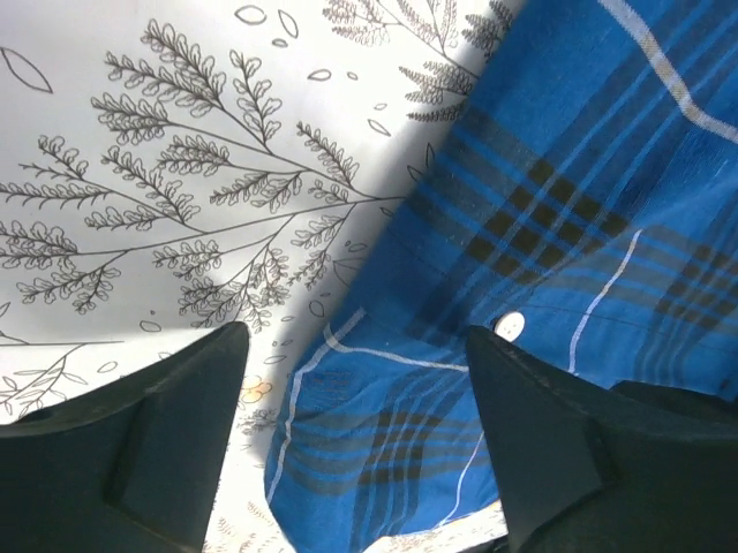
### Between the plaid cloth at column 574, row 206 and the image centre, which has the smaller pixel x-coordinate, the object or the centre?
The centre

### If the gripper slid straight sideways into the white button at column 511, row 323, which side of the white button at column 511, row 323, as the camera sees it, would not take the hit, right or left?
Right

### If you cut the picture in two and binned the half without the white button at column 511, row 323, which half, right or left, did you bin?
Left

